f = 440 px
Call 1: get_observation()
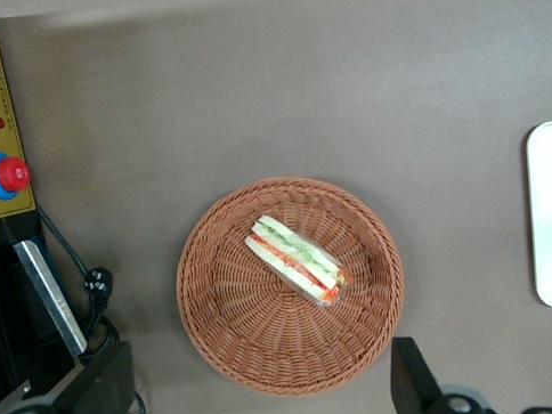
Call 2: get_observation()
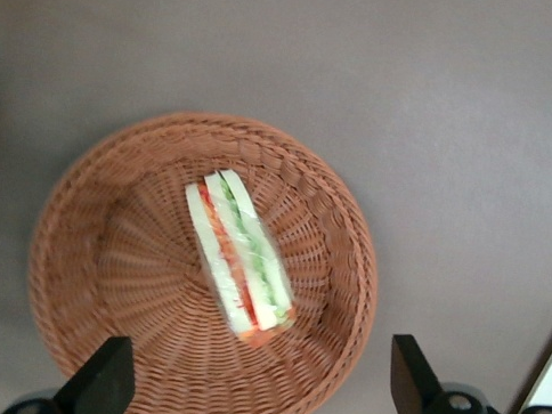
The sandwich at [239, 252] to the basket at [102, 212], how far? 153 millimetres
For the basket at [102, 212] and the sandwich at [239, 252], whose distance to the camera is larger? the basket
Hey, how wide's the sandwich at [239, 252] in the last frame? 51 millimetres
